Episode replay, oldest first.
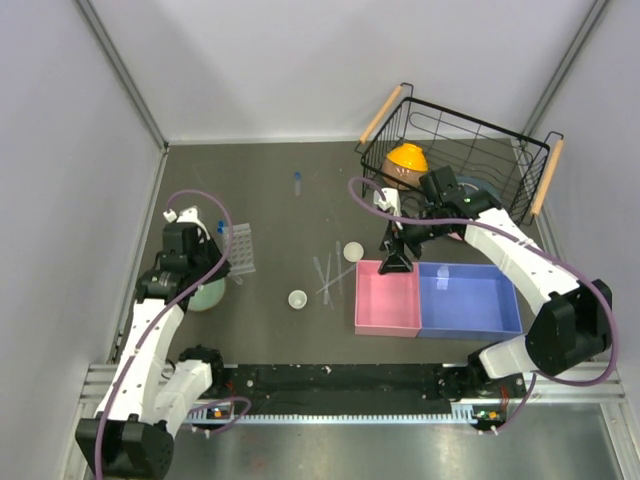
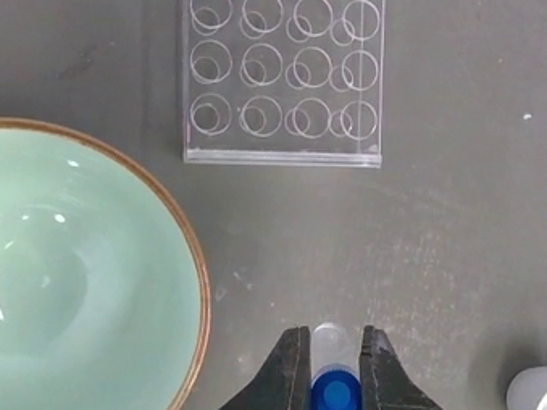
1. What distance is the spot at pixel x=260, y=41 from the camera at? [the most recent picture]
The spot at pixel x=260, y=41 is at a depth of 27.1 cm.
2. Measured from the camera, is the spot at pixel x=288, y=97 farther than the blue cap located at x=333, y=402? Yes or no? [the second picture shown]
Yes
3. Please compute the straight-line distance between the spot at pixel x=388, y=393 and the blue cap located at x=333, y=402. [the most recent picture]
The segment joining the spot at pixel x=388, y=393 and the blue cap located at x=333, y=402 has a length of 3.2 cm.
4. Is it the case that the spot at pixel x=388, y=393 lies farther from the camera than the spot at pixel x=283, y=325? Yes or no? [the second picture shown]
No
